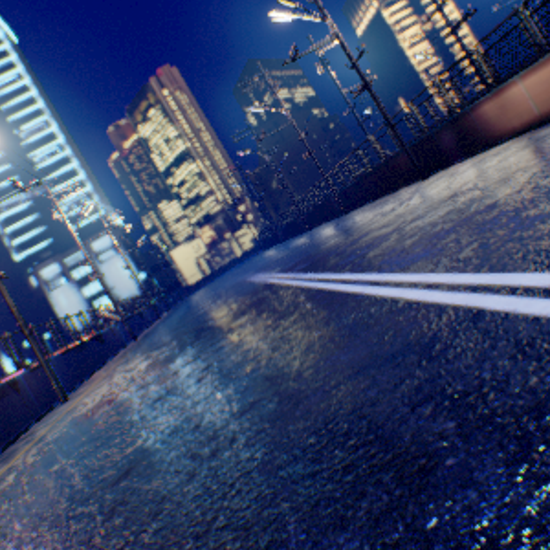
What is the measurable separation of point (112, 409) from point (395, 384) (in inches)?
281

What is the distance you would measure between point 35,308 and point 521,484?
87156 mm

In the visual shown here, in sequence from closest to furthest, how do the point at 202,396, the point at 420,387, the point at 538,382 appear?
1. the point at 538,382
2. the point at 420,387
3. the point at 202,396

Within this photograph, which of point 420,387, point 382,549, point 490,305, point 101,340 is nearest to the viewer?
point 382,549

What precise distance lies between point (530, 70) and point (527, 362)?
12.2 metres

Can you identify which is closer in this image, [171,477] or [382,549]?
[382,549]

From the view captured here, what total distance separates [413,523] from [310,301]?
19.8 ft

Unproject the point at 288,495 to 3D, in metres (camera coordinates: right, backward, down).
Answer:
(0.07, -2.72, 0.93)

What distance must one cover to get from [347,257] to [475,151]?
8486mm

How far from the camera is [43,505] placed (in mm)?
5757

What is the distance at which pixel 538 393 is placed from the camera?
219 cm

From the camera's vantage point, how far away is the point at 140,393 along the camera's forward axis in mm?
9434

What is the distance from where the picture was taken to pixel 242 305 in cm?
1402

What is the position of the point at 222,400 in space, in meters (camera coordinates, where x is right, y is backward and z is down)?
(-0.43, -5.38, 1.04)

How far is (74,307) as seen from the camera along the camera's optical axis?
273ft

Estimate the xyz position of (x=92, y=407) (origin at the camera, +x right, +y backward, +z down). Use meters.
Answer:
(-3.30, -11.61, 2.33)

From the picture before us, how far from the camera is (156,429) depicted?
5.91 m

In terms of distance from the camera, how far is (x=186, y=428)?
522 cm

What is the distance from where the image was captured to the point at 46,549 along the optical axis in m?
4.29

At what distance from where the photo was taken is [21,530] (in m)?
5.30

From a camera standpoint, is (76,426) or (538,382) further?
(76,426)

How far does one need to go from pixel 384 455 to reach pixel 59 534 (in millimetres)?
2893

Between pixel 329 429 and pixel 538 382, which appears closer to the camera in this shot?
pixel 538 382
